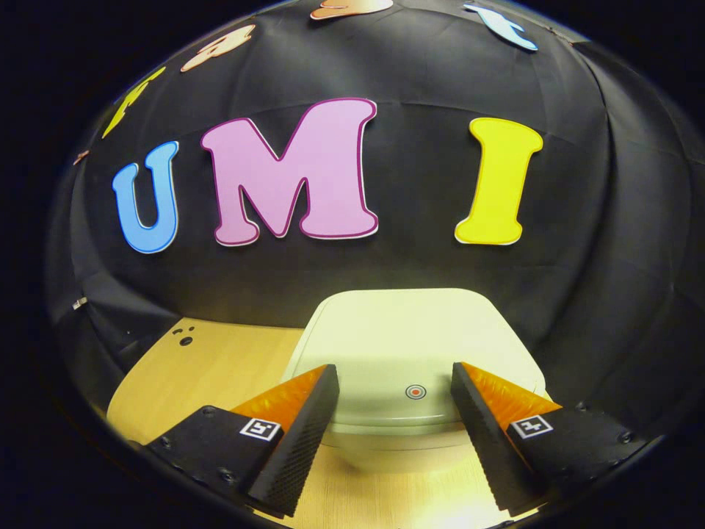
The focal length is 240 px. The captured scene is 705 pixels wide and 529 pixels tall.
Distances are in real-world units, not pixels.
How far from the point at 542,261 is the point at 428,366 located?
1.640 feet

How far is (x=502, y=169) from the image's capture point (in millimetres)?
339

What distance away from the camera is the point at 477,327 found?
194 millimetres

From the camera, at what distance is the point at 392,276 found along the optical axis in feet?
1.623

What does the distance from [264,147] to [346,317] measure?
14.31 inches

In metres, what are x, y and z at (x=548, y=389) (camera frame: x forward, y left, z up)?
(0.471, -0.635, -0.483)

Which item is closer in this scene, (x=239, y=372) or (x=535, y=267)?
(x=535, y=267)

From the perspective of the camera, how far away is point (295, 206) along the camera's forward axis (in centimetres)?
42.1

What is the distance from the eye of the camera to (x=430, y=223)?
42.0cm

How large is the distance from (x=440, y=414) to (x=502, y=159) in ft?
1.488

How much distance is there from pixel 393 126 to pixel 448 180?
148 millimetres

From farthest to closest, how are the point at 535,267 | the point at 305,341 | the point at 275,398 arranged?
the point at 535,267, the point at 305,341, the point at 275,398

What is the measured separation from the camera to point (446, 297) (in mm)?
261

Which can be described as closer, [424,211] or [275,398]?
[275,398]

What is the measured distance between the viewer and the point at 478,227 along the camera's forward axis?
16.22 inches

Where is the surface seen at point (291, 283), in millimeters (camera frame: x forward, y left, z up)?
(533, 142, -48)

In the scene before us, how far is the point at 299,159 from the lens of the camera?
14.58 inches

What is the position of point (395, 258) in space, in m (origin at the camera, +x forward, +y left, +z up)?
(0.469, -0.086, 0.013)

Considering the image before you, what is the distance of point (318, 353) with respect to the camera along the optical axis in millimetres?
188

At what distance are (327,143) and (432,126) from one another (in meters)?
0.183

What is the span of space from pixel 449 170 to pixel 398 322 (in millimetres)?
317

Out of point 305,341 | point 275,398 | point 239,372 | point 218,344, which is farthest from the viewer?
point 218,344

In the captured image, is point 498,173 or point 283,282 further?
point 283,282
